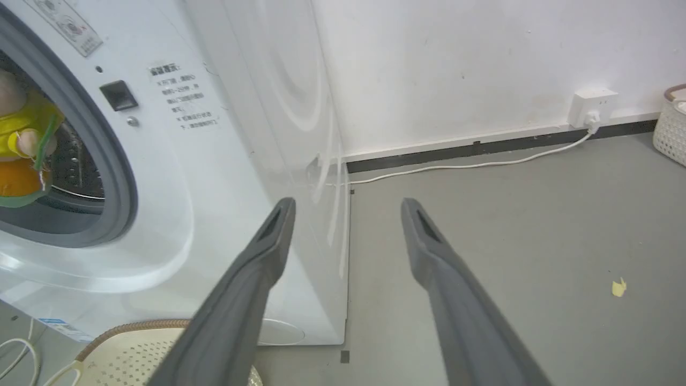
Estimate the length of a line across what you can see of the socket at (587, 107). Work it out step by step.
Physical size ≈ 10.7 cm
Opposite edges: (571, 103), (610, 113)
Size in pixels = √((610 - 571)² + (113 - 103)²) = 40 px
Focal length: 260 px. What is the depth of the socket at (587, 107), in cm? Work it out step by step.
Distance from the camera = focal length · physical size / size in pixels = 260 · 10.7 / 40 = 69.5 cm
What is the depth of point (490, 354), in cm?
5.6
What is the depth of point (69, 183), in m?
0.404
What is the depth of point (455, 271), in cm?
7.6
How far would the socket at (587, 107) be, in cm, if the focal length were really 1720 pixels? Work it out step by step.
Distance from the camera = focal length · physical size / size in pixels = 1720 · 10.7 / 40 = 460.1 cm
